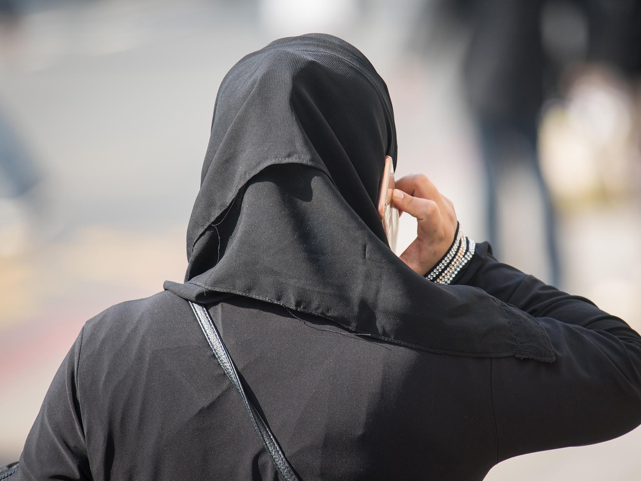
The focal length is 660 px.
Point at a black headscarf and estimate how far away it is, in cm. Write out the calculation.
Position in the image: (325, 207)
Edge pixels: (222, 82), (463, 354)
Apparent span = sqrt((463 - 222)^2 + (354 - 82)^2) = 363 px
Actual span ≈ 36.0 cm
Distance = focal length * actual span / apparent span = 660 * 36.0 / 363 = 65.5 cm
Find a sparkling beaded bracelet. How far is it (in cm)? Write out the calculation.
Position in the image: (453, 259)
Edge pixels: (436, 282), (469, 238)
Apparent span = sqrt((469 - 436)^2 + (282 - 238)^2) = 55 px
Actual span ≈ 7.0 cm
Distance = focal length * actual span / apparent span = 660 * 7.0 / 55 = 84.0 cm
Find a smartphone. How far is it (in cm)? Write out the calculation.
Position in the image: (386, 204)
Edge pixels: (385, 156), (393, 250)
Apparent span = sqrt((393 - 385)^2 + (250 - 156)^2) = 94 px
Actual span ≈ 11.4 cm
Distance = focal length * actual span / apparent span = 660 * 11.4 / 94 = 80.0 cm
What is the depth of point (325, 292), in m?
0.630
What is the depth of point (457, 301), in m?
0.646
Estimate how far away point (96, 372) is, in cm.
65.1
